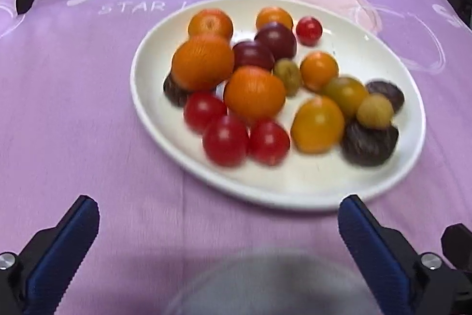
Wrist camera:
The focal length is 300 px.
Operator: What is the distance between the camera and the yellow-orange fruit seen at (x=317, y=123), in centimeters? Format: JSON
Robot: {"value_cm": 19.2}
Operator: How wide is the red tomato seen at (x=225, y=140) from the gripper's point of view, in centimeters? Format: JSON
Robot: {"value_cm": 2.9}
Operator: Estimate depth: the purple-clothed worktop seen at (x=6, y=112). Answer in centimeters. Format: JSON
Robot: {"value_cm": 23.2}
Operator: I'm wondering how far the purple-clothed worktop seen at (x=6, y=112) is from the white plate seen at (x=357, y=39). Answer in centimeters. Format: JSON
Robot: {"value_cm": 37.0}
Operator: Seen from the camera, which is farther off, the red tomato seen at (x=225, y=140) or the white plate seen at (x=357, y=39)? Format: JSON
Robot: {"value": "white plate"}
